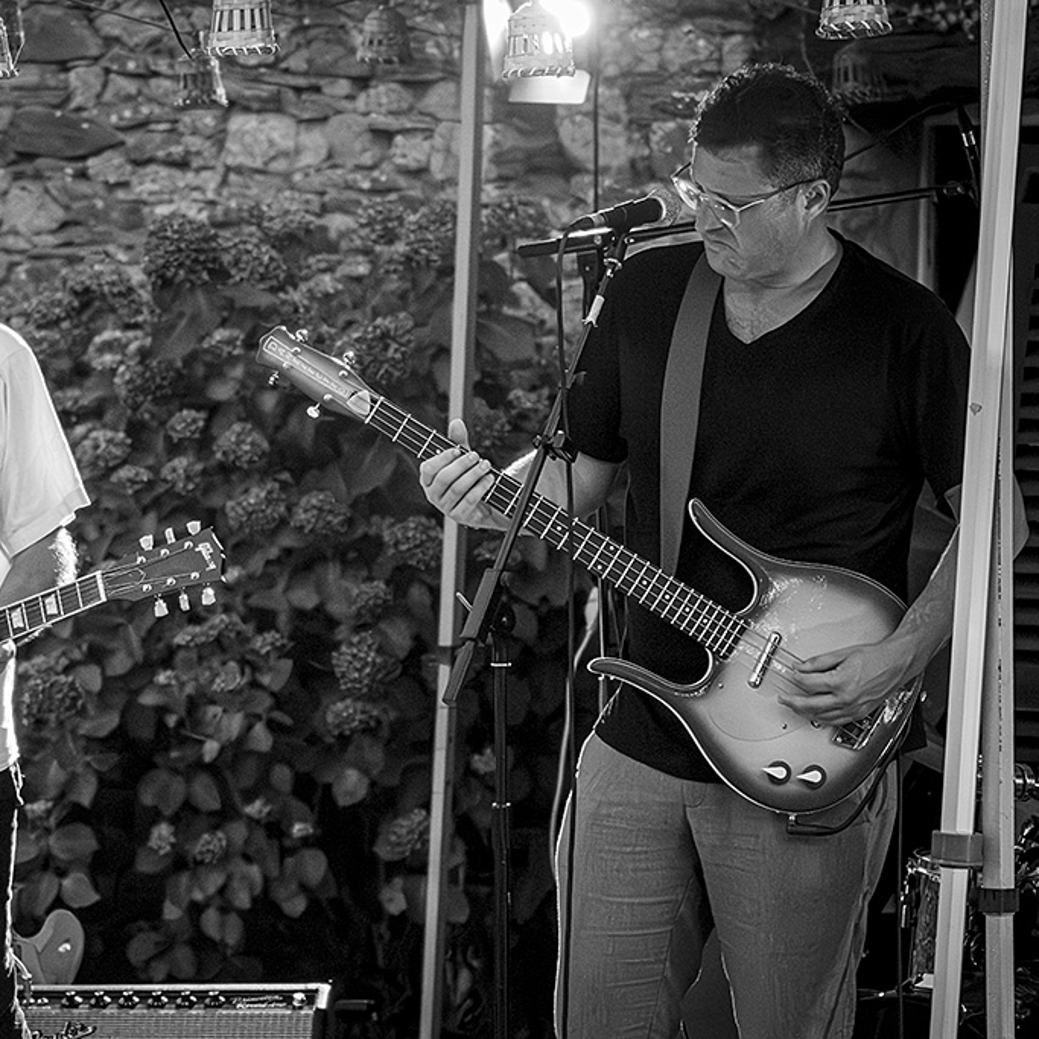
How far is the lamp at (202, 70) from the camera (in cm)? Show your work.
Opposite edges: (202, 31), (202, 109)
Physical span ≈ 13.5 cm
Span in pixels = 109 - 31 = 78 px
Focal length ≈ 7760 px
Distance = focal length * physical span / span in pixels = 7760 * 13.5 / 78 = 1343.1 cm
